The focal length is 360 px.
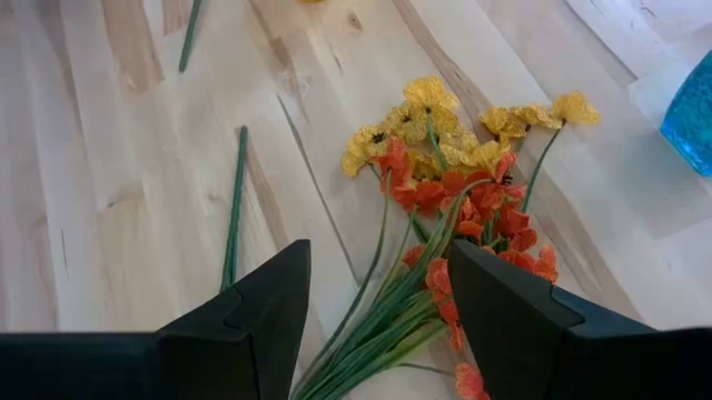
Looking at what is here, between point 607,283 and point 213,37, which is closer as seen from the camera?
point 607,283

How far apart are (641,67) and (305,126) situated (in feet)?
0.786

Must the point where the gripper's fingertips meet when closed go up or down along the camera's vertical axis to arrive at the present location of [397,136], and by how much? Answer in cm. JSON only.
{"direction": "up", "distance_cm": 6.0}

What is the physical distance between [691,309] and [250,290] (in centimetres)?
25.1

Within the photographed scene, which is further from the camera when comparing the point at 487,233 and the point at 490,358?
the point at 487,233

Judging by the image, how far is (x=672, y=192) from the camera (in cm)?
21.9

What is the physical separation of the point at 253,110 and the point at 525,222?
0.715ft

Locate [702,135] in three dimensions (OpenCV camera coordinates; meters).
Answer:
(0.195, -0.034, 0.199)

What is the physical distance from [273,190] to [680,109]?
0.855 ft

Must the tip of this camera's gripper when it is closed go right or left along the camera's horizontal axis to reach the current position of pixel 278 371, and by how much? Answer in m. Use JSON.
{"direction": "left", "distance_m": 0.026}

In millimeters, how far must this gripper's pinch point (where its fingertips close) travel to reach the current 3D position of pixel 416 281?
98

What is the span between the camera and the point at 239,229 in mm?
267

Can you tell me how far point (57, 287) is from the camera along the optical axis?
28.2 centimetres

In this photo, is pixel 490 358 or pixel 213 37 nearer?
pixel 490 358

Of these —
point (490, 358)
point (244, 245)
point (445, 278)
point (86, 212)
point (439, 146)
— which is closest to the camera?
point (490, 358)

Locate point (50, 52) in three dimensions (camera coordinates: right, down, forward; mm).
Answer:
(-305, -144, 358)

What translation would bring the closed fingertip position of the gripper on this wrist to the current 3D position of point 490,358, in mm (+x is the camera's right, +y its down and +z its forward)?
(21, 19, -27)

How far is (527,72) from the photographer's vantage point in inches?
10.17

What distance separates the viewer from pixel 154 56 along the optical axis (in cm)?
33.1

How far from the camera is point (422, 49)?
0.917 ft

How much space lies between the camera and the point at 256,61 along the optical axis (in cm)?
30.7

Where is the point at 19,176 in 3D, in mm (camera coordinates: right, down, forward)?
(-301, -18, 320)

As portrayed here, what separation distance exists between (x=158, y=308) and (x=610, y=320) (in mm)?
280

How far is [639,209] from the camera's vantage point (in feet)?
0.722

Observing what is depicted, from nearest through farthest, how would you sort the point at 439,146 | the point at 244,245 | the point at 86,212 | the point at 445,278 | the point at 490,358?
1. the point at 490,358
2. the point at 445,278
3. the point at 439,146
4. the point at 244,245
5. the point at 86,212

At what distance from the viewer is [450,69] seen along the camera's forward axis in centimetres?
27.0
